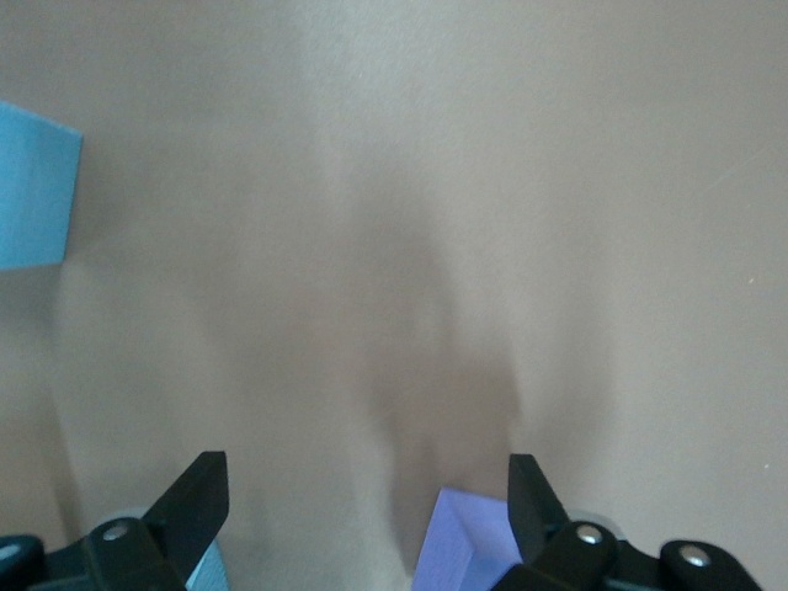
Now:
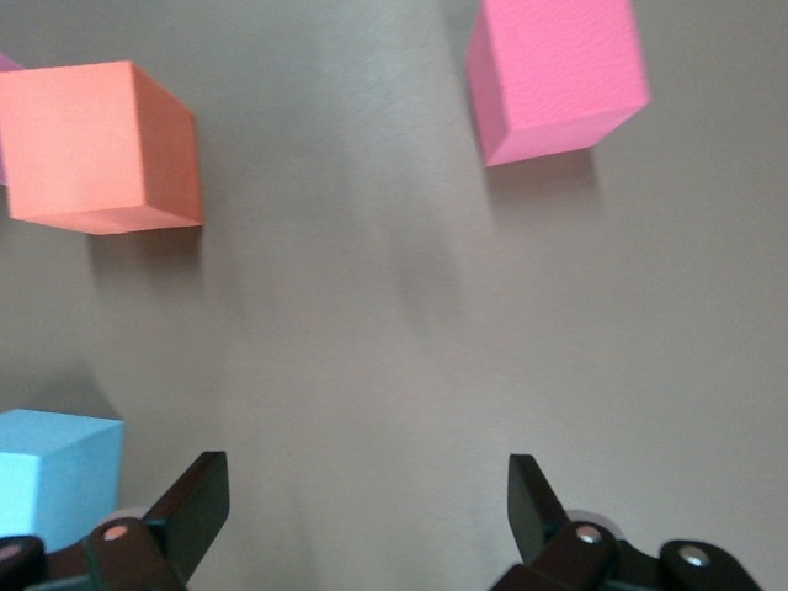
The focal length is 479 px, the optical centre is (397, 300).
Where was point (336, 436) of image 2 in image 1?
[338, 184]
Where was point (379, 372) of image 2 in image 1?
[395, 118]
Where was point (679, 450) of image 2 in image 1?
[680, 245]
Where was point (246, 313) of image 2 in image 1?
[248, 23]
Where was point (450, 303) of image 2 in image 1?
[480, 52]
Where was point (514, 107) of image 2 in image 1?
out of view
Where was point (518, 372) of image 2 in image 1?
[541, 141]
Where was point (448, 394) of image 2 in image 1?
[466, 154]
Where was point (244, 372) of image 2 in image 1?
[238, 95]
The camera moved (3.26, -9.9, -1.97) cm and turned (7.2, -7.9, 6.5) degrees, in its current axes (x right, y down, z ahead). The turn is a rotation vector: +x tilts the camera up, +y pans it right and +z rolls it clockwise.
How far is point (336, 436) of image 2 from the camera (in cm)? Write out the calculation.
Same point in image 1: (338, 184)
Lens distortion: small
Without the rotation = (338, 184) rotated by (-7.2, 7.9, -6.5) degrees = (396, 250)
Shift in y = 250 - 436 = -186 px
Pixels from centre = 250 - 300 = -50 px
Depth = (focal length * move down - pixels from centre * move ahead) / shift = (479 * (-9.9) - (-50) * (-1.97)) / (-186) = (-4742.1 - 98.5) / (-186) = -4840.6 / (-186) = 26.0 cm
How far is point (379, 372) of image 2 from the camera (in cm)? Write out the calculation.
Same point in image 1: (395, 118)
Lens distortion: small
Without the rotation = (395, 118) rotated by (-7.2, 7.9, -6.5) degrees = (443, 181)
Shift in y = 181 - 372 = -191 px
Pixels from centre = 181 - 300 = -119 px
Depth = (focal length * move down - pixels from centre * move ahead) / shift = (479 * (-9.9) - (-119) * (-1.97)) / (-191) = (-4742.1 - 234.43) / (-191) = -4976.53 / (-191) = 26.1 cm
